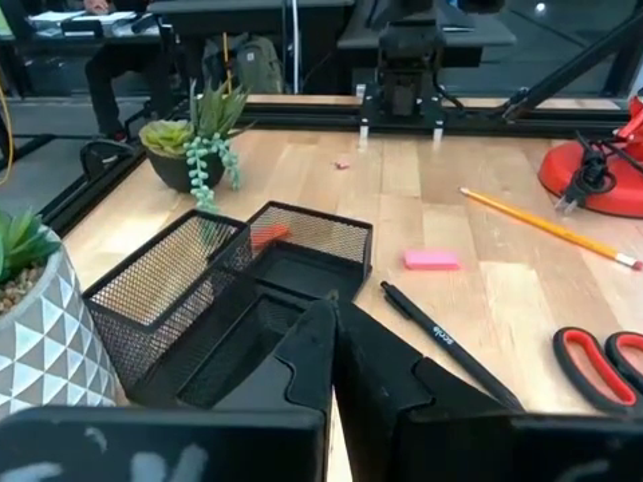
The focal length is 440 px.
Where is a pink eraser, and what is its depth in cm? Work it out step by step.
Position in the image: (422, 260)
Opposite edges: (403, 260), (457, 260)
Span in pixels = 457 − 403 = 54 px
Real span ≈ 4.8 cm
Depth = focal length × real span ÷ span in pixels = 440 × 4.8 ÷ 54 = 39.1 cm
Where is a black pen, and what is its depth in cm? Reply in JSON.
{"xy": [398, 300], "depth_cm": 35.6}
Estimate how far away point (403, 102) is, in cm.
63.2
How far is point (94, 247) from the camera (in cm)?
45.4
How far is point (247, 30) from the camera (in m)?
0.942
